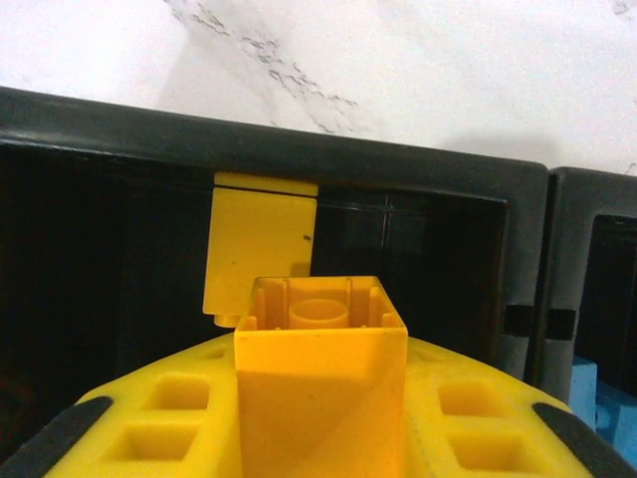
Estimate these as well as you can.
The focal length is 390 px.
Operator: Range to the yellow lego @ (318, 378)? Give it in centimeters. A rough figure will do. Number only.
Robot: 7
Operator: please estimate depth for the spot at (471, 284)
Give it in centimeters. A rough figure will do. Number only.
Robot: 10
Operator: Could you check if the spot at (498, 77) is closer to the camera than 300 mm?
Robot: Yes.
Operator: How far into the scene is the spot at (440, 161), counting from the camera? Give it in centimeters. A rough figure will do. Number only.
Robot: 8
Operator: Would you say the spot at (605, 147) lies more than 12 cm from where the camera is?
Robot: Yes.
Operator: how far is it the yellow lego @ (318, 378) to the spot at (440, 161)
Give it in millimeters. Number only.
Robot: 49
